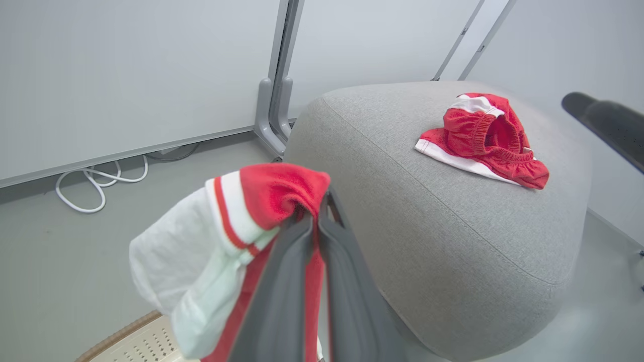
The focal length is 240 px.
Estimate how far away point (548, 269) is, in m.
0.313
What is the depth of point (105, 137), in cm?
53.3
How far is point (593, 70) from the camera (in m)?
0.921
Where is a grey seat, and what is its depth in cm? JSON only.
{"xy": [453, 227], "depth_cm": 34.7}
